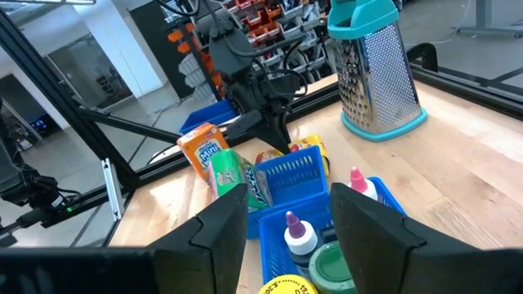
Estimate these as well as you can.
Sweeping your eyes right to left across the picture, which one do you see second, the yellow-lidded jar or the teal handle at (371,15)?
the yellow-lidded jar
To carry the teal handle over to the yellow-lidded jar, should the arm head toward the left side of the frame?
yes
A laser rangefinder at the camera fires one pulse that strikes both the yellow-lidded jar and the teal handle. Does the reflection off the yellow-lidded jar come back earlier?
yes
